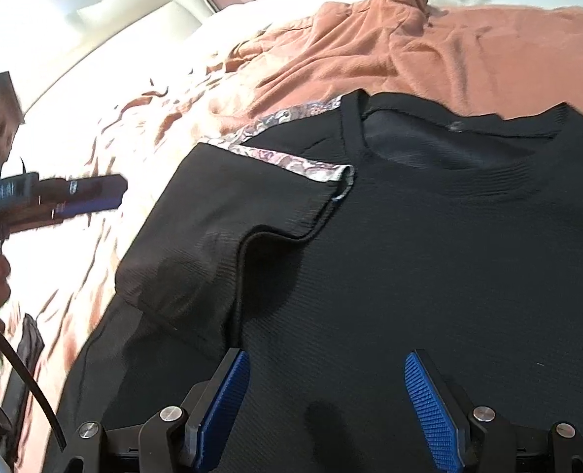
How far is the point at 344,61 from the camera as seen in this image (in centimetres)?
33.1

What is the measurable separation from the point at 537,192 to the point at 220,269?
0.226 m

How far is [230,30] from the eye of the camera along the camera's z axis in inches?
30.98

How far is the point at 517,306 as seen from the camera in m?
0.125

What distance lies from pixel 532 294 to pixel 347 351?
11.0 centimetres

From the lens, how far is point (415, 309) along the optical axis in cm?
15.8

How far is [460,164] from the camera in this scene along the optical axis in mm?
196

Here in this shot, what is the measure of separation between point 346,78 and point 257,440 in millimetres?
362

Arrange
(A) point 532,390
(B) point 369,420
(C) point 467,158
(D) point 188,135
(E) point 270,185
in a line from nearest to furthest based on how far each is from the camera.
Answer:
1. (A) point 532,390
2. (B) point 369,420
3. (C) point 467,158
4. (E) point 270,185
5. (D) point 188,135

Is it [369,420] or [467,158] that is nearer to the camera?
[369,420]

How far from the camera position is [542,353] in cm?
10.4

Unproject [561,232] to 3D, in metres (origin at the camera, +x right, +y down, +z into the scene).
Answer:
(0.158, -0.008, 0.130)

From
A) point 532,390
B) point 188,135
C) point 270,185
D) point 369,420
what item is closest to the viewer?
point 532,390

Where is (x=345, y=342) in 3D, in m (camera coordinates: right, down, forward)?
(0.030, 0.061, 0.169)

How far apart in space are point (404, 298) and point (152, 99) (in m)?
0.852

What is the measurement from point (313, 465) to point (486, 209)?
18.6cm

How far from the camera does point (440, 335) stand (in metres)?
0.142

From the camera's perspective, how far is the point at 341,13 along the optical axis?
0.505m

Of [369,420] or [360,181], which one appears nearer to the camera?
[369,420]

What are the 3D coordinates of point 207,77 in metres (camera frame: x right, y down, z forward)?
(-0.228, -0.418, 0.705)

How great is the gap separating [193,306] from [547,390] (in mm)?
237

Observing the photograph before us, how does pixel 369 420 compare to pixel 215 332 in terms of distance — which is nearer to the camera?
pixel 369 420

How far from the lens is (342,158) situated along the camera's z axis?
26.0 cm
